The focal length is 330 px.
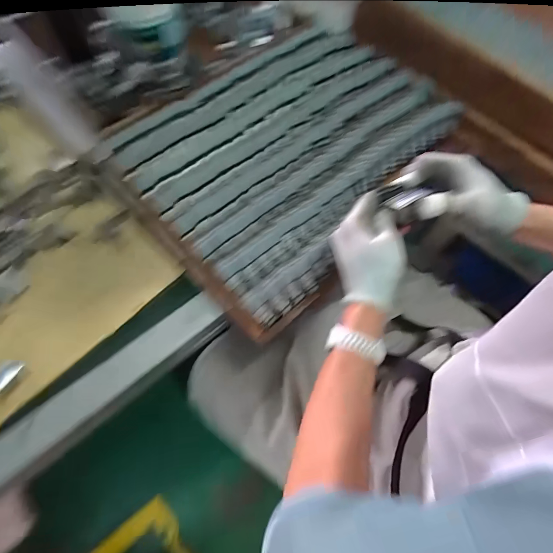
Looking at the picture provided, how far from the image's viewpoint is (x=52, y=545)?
3.493ft

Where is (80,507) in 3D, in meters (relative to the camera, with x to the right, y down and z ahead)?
(-0.666, 0.785, 1.123)

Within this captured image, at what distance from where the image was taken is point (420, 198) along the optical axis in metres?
0.372

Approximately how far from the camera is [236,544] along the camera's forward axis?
117.3 cm

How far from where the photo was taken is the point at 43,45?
625 mm

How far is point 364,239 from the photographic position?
349mm

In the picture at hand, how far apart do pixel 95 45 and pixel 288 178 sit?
0.492 m

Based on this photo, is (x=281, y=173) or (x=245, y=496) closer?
(x=281, y=173)

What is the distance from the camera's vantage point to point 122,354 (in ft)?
1.547

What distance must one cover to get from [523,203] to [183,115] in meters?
0.500

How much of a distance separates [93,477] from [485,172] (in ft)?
4.675

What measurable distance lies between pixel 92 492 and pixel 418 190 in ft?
4.574

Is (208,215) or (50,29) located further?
(50,29)

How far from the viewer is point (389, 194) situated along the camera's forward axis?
1.271 ft

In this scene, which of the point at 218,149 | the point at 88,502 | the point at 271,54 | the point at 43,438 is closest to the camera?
the point at 43,438

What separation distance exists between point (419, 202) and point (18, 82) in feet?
2.389

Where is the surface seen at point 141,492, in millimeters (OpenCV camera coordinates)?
(-499, 803, 1225)

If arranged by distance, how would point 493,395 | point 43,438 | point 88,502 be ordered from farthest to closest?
point 88,502 > point 43,438 > point 493,395

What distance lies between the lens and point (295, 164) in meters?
0.505

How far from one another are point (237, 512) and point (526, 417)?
1.374 m

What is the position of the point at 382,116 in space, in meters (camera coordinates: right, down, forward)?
(0.175, -0.264, 0.545)

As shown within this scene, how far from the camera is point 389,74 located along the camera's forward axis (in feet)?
1.907

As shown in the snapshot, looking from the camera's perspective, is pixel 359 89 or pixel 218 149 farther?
pixel 359 89
